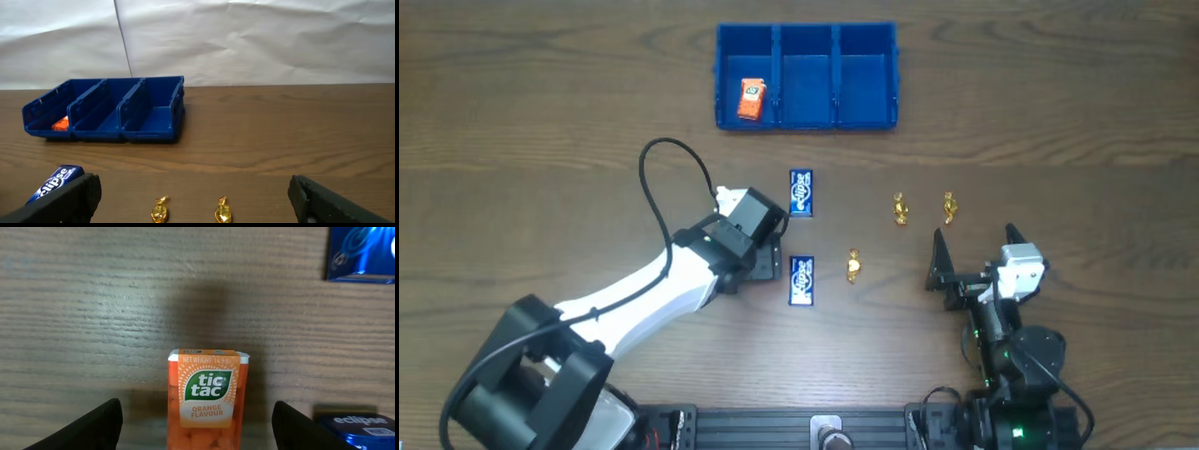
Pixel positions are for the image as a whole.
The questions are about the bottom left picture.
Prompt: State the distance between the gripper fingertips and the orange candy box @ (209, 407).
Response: 0.6 in

